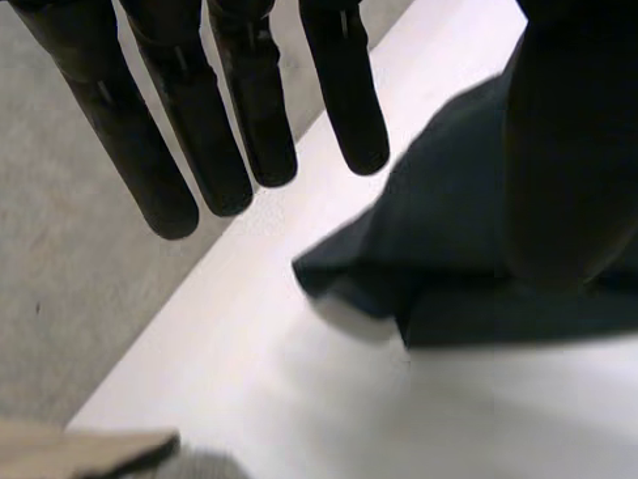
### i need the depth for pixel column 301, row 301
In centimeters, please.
35.3 centimeters

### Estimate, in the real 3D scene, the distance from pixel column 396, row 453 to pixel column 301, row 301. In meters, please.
0.159 meters

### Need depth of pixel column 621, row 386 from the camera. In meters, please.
0.166 meters

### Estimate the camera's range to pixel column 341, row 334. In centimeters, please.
29.1 centimeters

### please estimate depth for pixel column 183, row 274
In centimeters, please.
60.0 centimeters

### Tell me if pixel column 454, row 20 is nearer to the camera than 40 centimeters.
No

